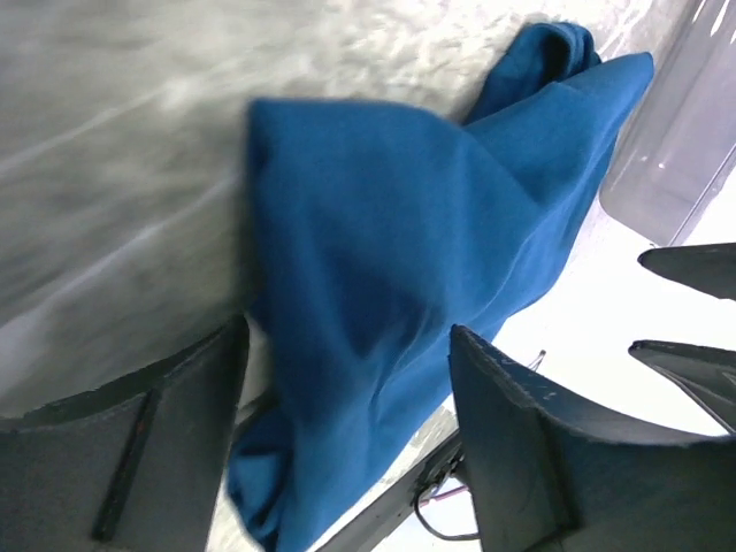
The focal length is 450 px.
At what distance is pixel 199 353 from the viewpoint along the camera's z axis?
0.110 metres

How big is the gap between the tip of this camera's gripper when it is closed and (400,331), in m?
0.017

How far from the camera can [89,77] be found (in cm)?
8.4

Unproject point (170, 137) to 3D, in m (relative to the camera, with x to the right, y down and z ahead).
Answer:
(-0.045, -0.032, 0.102)

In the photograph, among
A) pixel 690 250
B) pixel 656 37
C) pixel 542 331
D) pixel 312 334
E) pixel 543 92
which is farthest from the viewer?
pixel 542 331

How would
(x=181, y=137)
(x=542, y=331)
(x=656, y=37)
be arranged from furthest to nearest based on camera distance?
(x=542, y=331) → (x=656, y=37) → (x=181, y=137)

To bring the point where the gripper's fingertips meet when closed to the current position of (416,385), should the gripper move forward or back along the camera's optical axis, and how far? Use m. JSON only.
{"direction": "forward", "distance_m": 0.045}

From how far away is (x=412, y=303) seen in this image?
14.3 cm

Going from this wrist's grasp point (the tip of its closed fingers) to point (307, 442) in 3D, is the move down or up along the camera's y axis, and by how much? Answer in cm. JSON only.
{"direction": "down", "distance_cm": 3.6}

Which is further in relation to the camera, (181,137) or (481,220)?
(481,220)

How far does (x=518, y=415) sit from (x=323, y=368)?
73 mm

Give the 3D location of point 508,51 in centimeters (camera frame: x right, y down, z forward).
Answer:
(6.1, -9.8, 19.2)

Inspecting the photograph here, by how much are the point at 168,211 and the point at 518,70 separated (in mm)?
156

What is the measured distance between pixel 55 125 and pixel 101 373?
66 mm

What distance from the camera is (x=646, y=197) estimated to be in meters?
0.420

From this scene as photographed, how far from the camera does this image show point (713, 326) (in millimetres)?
627

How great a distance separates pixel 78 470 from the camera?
6.1cm

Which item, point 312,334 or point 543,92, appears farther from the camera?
point 543,92

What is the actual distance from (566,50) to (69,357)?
8.63 inches

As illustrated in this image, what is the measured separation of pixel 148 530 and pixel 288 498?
89 mm

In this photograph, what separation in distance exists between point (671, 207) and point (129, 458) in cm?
47.3

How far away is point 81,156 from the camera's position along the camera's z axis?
9.0 centimetres

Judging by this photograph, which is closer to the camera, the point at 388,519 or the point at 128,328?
the point at 128,328

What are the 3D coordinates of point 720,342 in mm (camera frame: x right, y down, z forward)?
(498, 89, 625)

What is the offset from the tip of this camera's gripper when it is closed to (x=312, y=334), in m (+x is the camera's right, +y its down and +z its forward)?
(-0.010, -0.001, -0.013)

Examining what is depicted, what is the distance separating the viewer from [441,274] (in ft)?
0.476

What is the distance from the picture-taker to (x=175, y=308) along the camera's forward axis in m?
0.127
